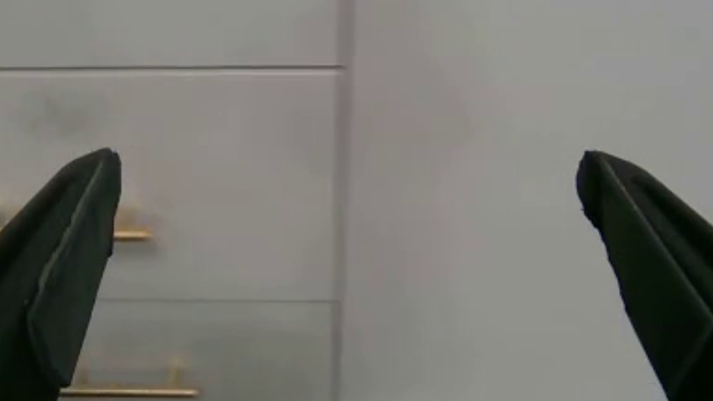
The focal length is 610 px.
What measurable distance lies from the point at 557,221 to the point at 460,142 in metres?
0.119

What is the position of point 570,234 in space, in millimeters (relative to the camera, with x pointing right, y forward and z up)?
(174, 515, -27)

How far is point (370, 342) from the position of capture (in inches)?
24.26

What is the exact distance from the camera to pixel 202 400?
710mm

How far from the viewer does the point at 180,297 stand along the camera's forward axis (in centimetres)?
56.4

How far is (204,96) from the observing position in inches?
16.03

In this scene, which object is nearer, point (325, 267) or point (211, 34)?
point (211, 34)

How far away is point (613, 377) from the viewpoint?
2.299ft

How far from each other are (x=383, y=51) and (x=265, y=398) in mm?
468

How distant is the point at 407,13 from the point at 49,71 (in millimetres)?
238

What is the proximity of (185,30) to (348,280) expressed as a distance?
0.268 meters

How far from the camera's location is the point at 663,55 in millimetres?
410

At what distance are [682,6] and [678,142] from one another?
0.109m

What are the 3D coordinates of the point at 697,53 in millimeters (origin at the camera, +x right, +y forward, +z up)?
(221, 411, 97)

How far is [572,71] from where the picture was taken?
41.4cm

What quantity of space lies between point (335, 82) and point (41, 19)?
18.9cm

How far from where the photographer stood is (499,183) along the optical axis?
0.474 metres

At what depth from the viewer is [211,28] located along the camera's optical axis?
37.5 centimetres

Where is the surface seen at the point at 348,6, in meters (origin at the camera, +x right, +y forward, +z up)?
(-0.005, 0.371, 0.119)

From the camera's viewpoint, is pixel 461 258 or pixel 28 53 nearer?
pixel 28 53
